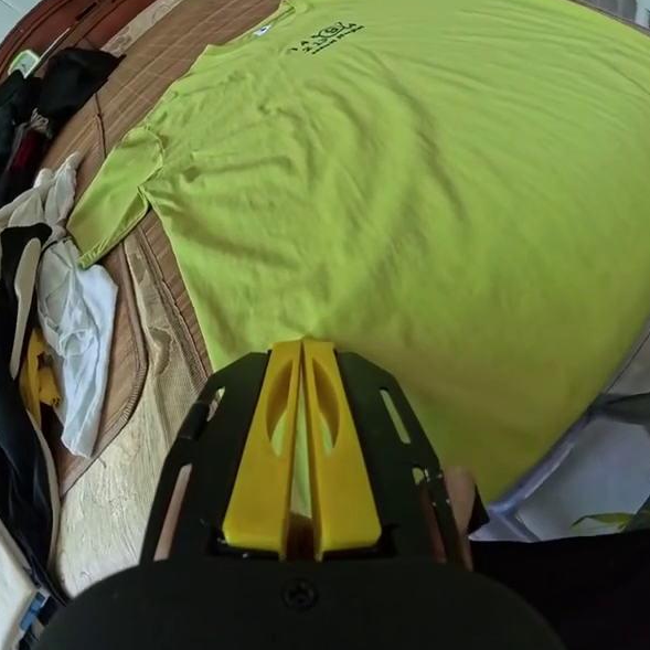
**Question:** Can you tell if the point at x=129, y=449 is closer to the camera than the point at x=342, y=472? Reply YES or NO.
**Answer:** NO

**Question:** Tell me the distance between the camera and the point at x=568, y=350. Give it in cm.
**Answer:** 12.5 centimetres

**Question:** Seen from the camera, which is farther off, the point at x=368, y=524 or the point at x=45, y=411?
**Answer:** the point at x=45, y=411

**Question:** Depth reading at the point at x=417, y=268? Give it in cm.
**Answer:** 16.4 centimetres

